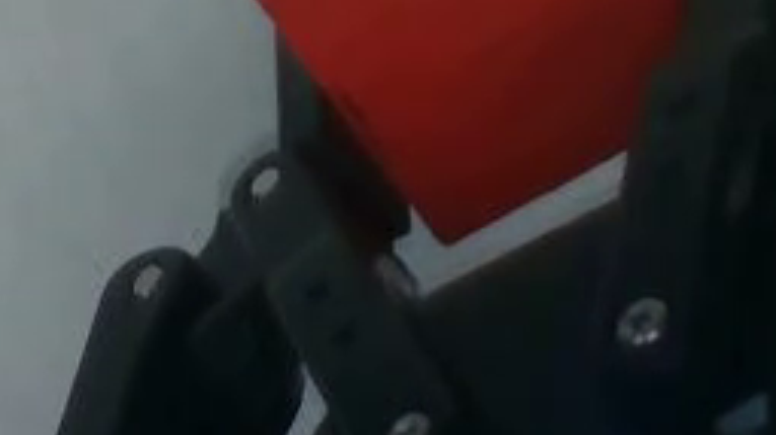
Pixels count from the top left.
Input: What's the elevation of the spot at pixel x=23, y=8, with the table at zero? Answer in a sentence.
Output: Its height is 0.0 inches.
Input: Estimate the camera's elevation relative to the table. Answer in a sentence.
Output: It's 13.4 inches up.
